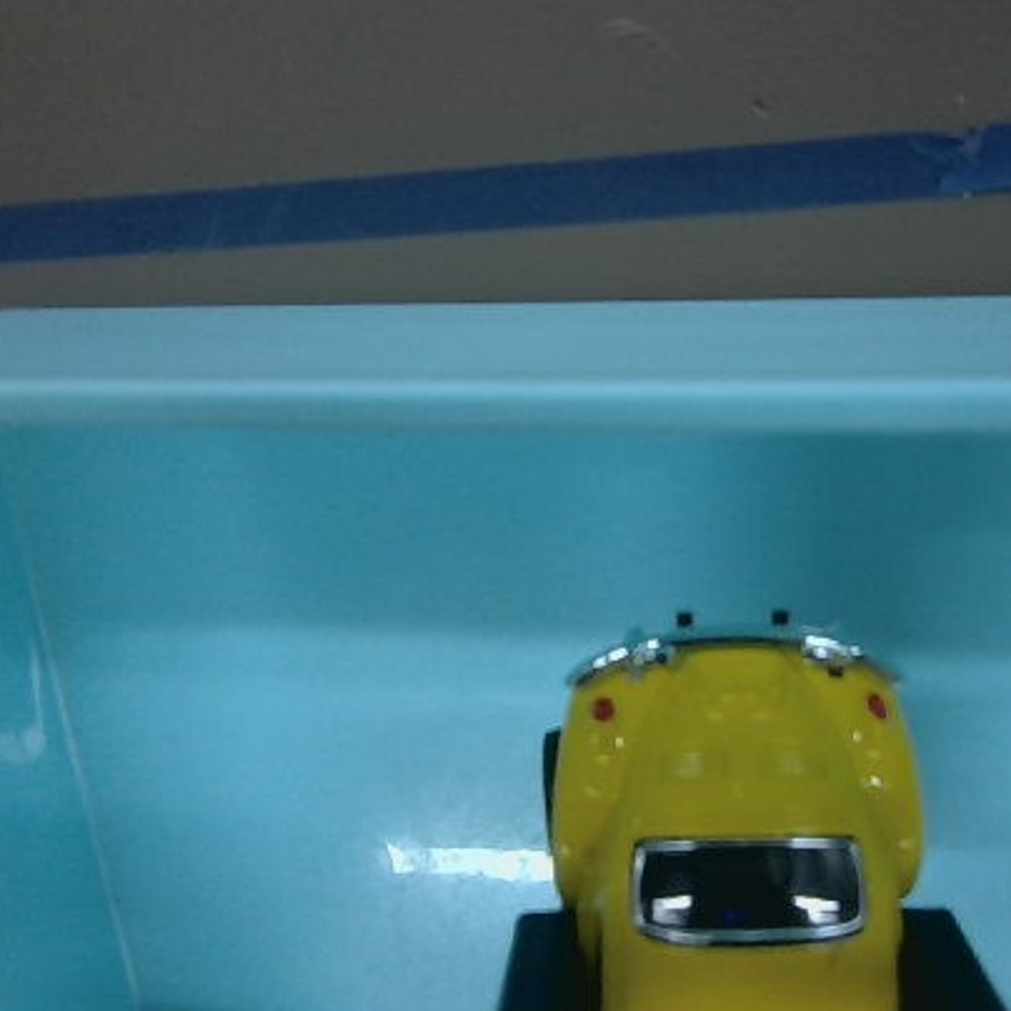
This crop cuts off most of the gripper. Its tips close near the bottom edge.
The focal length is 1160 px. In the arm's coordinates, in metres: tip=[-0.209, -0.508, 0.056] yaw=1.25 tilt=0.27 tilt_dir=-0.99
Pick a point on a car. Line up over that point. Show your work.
Car: pixel (729, 769)
Going straight down, the gripper lands at: (733, 977)
Error right in the picture ~ 0.000 m
Error up in the picture ~ 0.035 m
Picture right, in the arm's axes = (cos(yaw), sin(yaw)) = (cos(1.25), sin(1.25)) = (0.315, 0.949)
Picture up, in the arm's axes = (-sin(yaw), cos(yaw)) = (-0.949, 0.315)
Move = error right * picture right + error up * picture up = 0.000 * (0.315, 0.949) + 0.035 * (-0.949, 0.315) = (-0.033, 0.011) m
New position = tip + move = (-0.209, -0.508) + (-0.033, 0.011) = (-0.242, -0.497) m
Distance to move = sqrt((-0.033)**2 + 0.011**2) = 0.035 m
Lined up already (within 0.02 m)? 0.035 >= 0.02, so no
